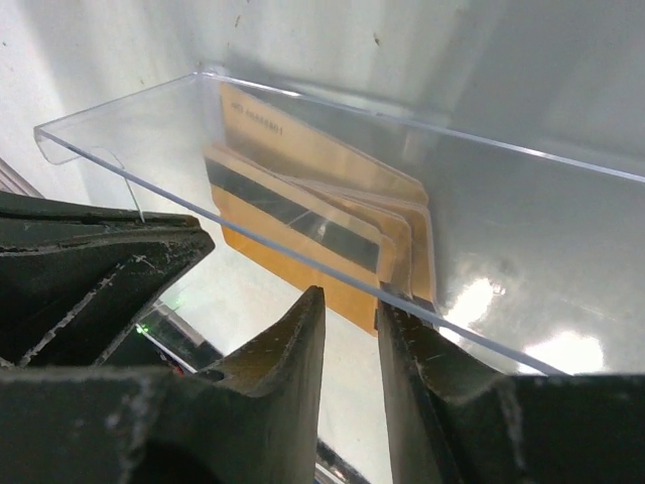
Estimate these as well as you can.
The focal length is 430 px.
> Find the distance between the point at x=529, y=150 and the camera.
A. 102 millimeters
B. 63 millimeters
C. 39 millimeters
A.
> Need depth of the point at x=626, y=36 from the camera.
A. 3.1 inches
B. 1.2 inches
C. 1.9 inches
A.
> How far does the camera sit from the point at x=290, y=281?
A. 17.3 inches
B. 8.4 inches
B.
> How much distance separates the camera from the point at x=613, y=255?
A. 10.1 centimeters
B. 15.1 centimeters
A.
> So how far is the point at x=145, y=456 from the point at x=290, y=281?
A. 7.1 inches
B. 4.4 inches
A.
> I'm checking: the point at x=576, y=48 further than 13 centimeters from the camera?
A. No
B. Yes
A.
